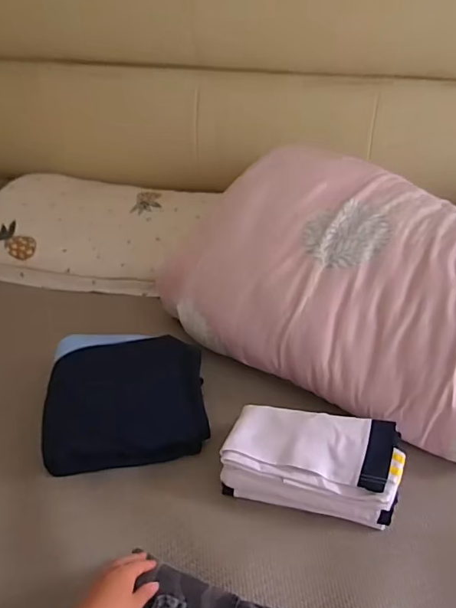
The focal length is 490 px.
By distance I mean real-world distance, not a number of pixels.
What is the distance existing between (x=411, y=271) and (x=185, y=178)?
1.46 metres

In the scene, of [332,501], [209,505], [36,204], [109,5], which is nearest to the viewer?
[332,501]

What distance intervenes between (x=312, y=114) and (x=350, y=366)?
0.90 meters

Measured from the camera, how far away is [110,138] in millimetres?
2117

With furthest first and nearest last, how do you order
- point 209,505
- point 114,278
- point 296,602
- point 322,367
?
point 114,278, point 322,367, point 209,505, point 296,602

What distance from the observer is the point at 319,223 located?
3.007 feet

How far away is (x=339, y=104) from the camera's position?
139.4 cm

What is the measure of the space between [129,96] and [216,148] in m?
0.67

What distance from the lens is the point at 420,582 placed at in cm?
58.5

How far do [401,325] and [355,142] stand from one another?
28.79 inches

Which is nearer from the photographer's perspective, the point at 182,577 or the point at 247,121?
the point at 182,577

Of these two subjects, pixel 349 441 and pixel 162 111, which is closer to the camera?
pixel 349 441

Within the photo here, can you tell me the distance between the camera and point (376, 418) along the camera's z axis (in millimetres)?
755

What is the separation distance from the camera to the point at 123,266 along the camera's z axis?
1213mm

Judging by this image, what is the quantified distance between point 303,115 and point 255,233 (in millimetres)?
684

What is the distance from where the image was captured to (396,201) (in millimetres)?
964

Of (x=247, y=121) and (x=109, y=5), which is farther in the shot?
(x=109, y=5)

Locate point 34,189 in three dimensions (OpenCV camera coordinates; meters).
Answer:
(-0.520, -0.294, 1.481)

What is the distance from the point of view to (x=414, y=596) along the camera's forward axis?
1.868 ft

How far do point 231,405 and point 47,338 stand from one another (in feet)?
1.41

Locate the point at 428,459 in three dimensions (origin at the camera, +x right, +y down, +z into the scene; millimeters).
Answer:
(319, 246, 721)

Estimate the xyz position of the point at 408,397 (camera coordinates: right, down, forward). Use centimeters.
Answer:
(28.4, 14.8, 73.3)

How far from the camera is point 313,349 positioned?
2.671ft
